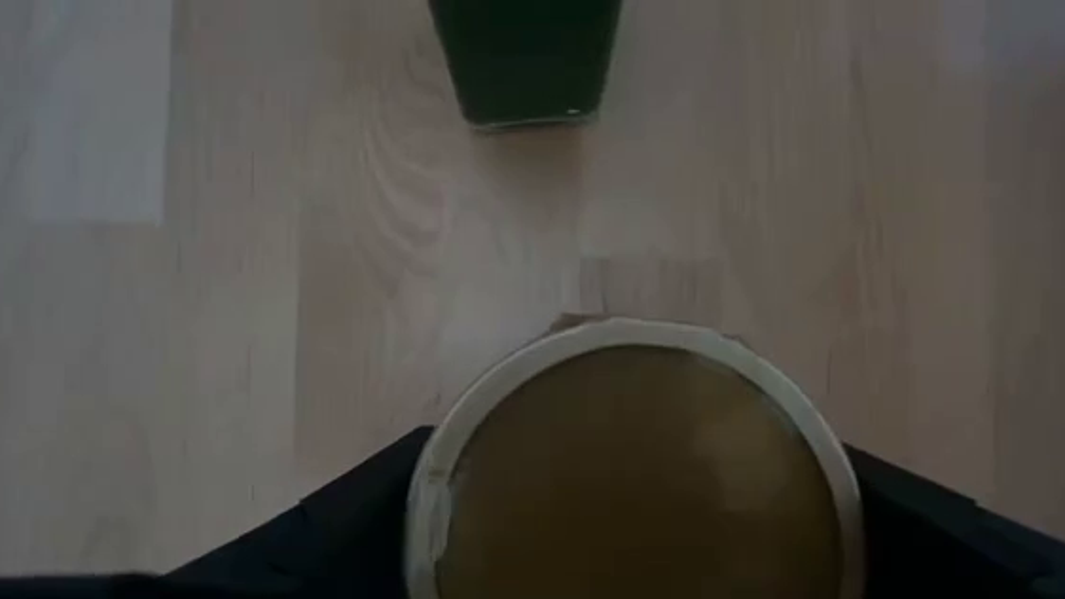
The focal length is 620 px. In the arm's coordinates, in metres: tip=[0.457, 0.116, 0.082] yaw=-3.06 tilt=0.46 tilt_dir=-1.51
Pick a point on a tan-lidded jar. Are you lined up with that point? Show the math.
Tan-lidded jar: at (635, 503)
Going straight down, the gripper lands at: (614, 447)
Error right in the image ≈ 0.000 m
Error up in the image ≈ -0.005 m
Image right, in the arm's axes = (cos(yaw), sin(yaw)) = (cos(-3.06), sin(-3.06)) = (-0.997, -0.082)
Image up, in the arm's axes = (-sin(yaw), cos(yaw)) = (0.082, -0.997)
Move = error right · image right + error up · image up = 0.000 · (-0.997, -0.082) + (-0.005) · (0.082, -0.997) = (0.000, 0.005) m
Goal = tip + move = (0.457, 0.116) + (0.000, 0.005) = (0.457, 0.121) m
Length of the move = √(0.000² + 0.005²) = 0.005 m
Lined up (within 0.02 m)? 0.005 < 0.02, so yes
